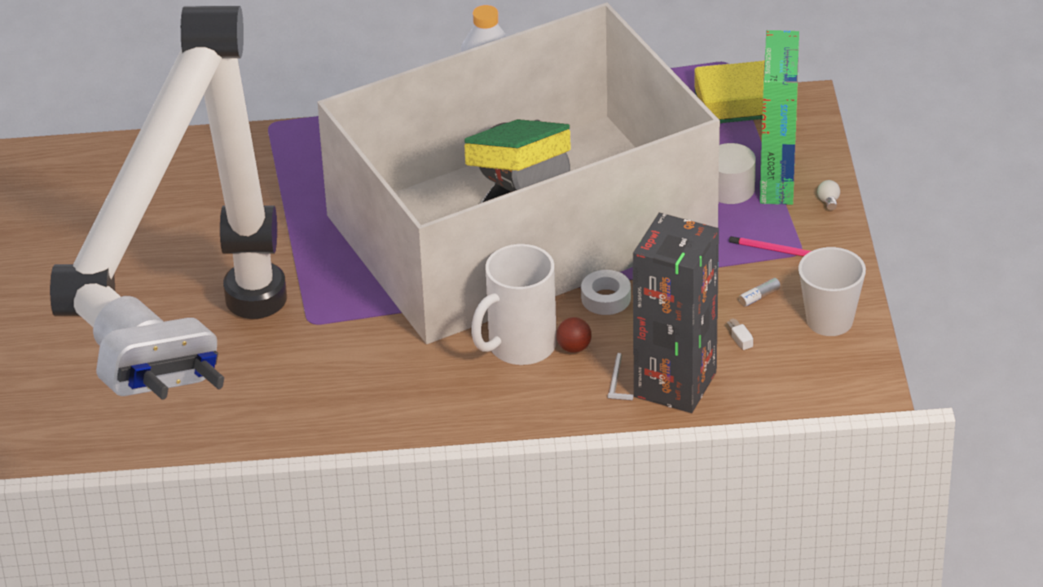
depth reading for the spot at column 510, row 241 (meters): 3.6
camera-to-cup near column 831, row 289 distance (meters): 3.7
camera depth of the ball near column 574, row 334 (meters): 3.6
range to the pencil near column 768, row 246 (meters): 3.8
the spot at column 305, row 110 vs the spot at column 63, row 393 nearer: spot at column 63, row 393
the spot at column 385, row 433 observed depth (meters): 3.5
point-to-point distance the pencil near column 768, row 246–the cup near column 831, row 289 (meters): 0.1
